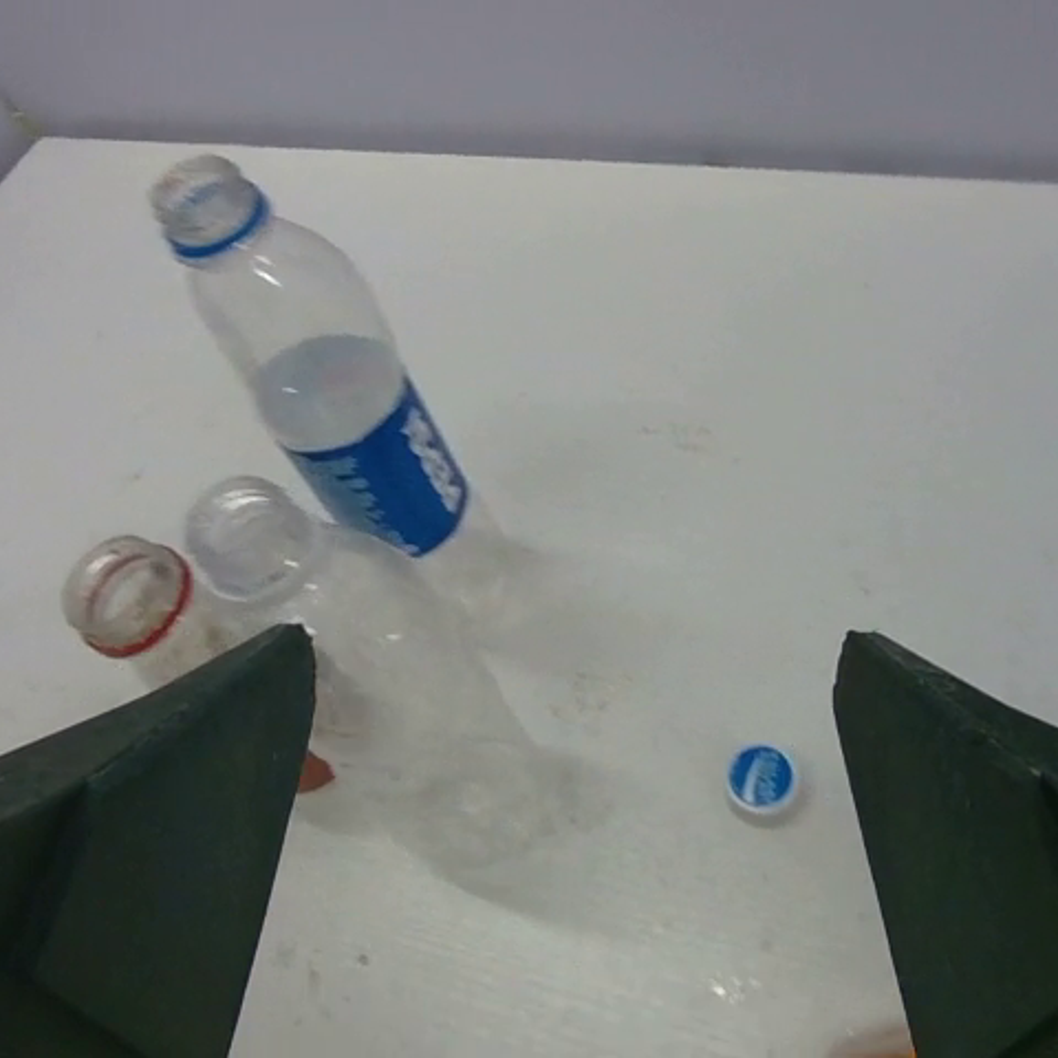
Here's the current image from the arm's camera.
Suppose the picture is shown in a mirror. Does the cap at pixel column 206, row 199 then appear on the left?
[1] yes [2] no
[2] no
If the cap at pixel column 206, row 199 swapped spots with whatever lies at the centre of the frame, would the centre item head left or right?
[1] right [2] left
[2] left
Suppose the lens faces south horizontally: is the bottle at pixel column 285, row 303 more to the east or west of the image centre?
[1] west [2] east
[2] east
